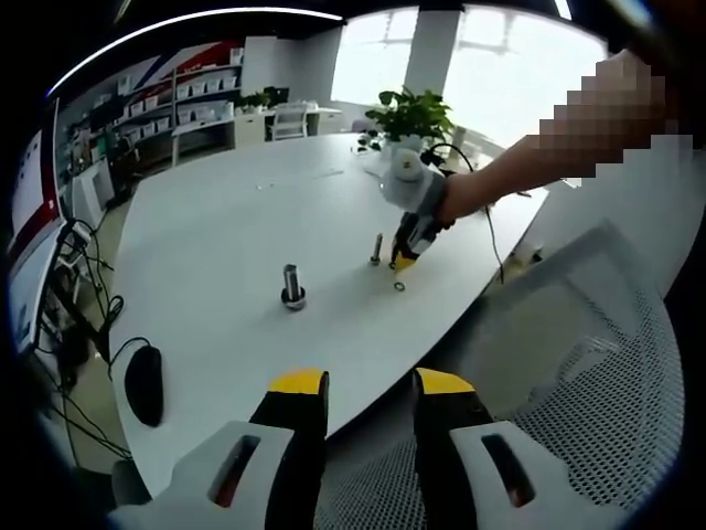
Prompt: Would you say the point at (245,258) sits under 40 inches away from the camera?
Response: Yes.

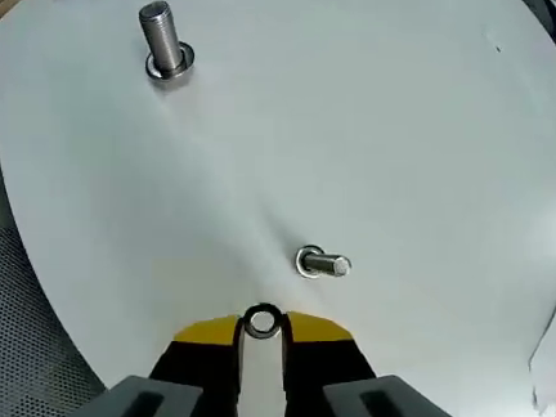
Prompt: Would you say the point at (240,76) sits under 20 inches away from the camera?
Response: Yes.

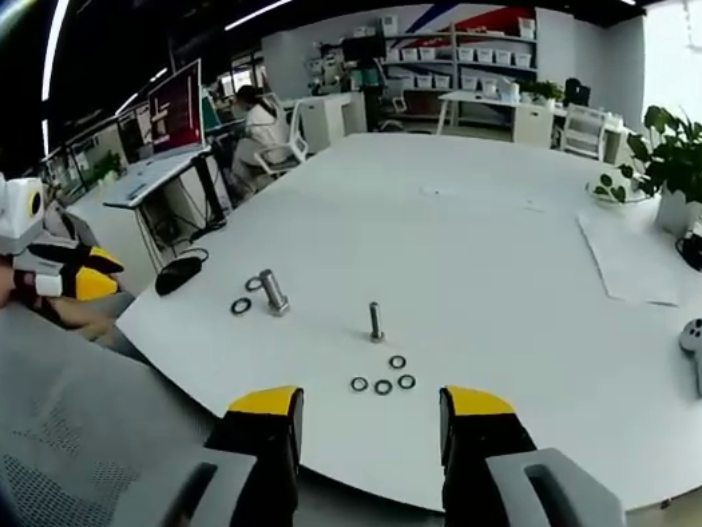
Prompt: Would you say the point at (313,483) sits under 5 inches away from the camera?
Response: No.

